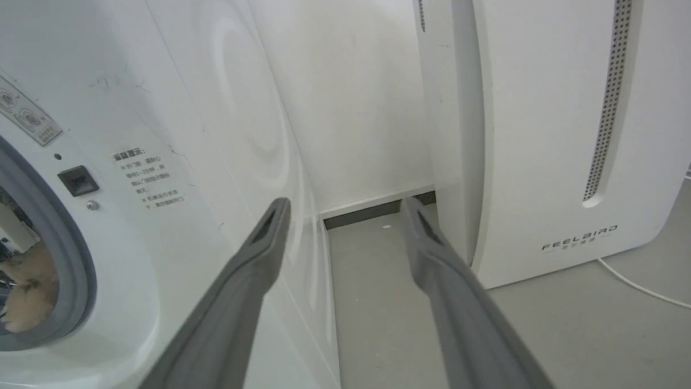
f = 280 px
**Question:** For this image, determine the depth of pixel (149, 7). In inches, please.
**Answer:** 7.4

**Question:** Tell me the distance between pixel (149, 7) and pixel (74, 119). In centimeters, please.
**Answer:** 9.4

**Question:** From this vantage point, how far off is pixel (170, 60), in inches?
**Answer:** 7.9

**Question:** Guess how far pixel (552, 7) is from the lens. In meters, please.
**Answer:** 0.310

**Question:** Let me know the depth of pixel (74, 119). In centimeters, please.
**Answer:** 17.1

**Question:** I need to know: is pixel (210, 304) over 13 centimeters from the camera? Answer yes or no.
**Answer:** No.

